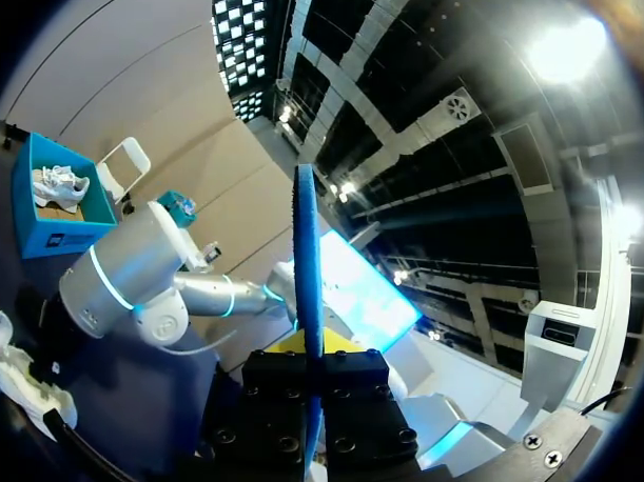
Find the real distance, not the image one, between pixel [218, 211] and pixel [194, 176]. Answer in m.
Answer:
0.570
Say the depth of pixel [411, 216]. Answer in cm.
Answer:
593.4
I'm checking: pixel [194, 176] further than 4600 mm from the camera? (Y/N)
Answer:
N
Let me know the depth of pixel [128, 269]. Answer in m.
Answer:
0.174
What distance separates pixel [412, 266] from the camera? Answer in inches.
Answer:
278.8
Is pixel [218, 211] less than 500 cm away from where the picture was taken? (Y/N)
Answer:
Y
